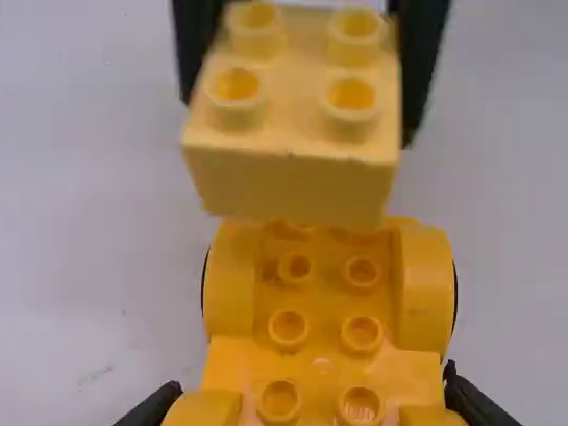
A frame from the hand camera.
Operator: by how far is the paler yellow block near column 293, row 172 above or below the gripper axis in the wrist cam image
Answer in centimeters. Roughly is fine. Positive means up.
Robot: 6
